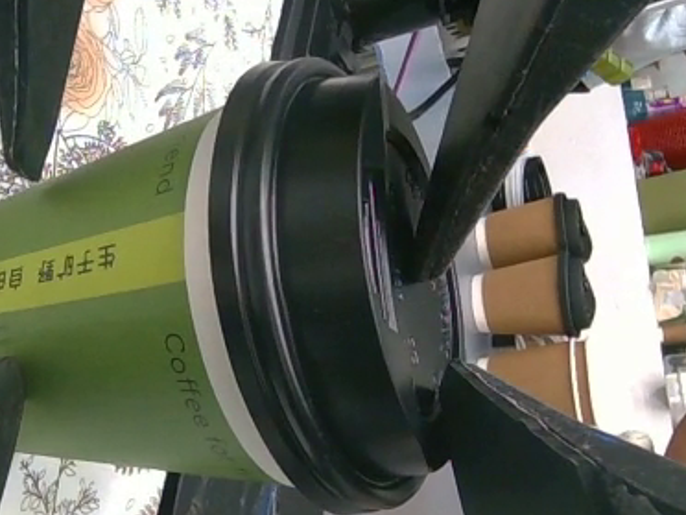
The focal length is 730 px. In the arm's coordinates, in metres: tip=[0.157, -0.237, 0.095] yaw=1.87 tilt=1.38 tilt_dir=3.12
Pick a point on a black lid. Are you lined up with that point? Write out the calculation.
Black lid: at (338, 346)
Where the gripper would land, going straight down: (229, 376)
Error right in the picture ≈ -0.021 m (measured parallel to the ground, though from here the point appears right of the landing spot)
Error up in the picture ≈ -0.002 m
Picture right, in the arm's axes = (cos(yaw), sin(yaw)) = (cos(1.87), sin(1.87)) = (-0.295, 0.956)
Picture up, in the arm's axes = (-sin(yaw), cos(yaw)) = (-0.956, -0.295)
Move = error right × picture right + error up × picture up = -0.021 × (-0.295, 0.956) + (-0.002) × (-0.956, -0.295) = (0.008, -0.019) m
Target = tip + move = (0.157, -0.237) + (0.008, -0.019) = (0.165, -0.256) m
Distance to move = √(0.008² + (-0.019)²) = 0.021 m
Lined up (within 0.02 m)? 0.021 ≥ 0.02, so no
